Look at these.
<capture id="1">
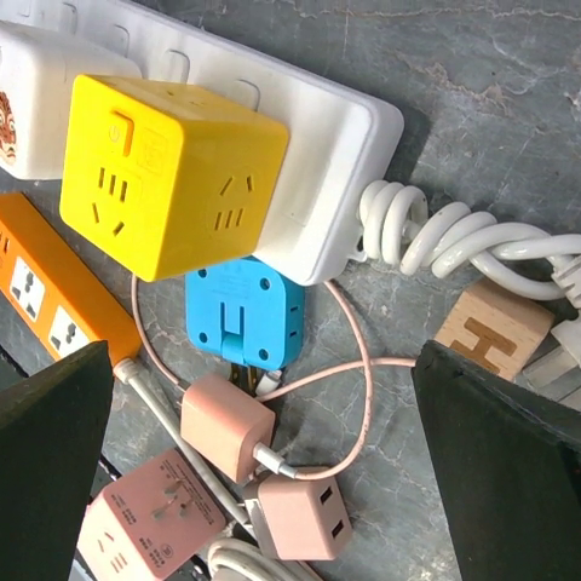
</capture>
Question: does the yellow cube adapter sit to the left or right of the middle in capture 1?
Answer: Left.

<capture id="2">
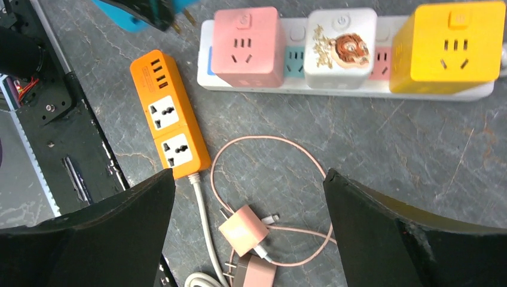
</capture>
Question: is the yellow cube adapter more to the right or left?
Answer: Right.

